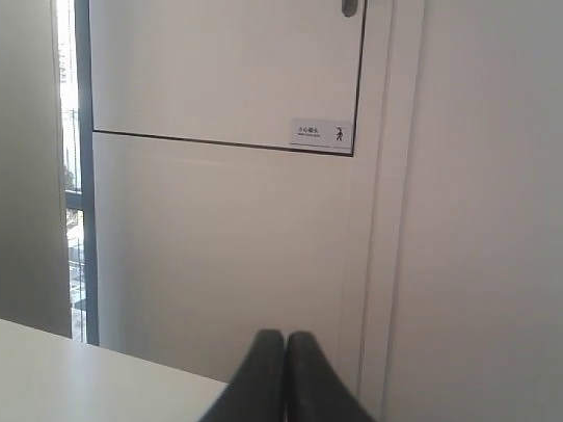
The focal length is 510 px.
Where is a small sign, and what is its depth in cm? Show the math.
Position in the image: (328, 135)
Edges: (320, 149), (323, 119)
Span in the image = √((323 − 320)² + (149 − 119)²) = 30 px
True span ≈ 6.8 cm
Distance from the camera = focal length × true span ÷ span in the image = 510 × 6.8 ÷ 30 = 115.6 cm
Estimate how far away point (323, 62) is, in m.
1.14
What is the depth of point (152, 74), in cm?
136.3
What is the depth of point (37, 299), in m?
1.63
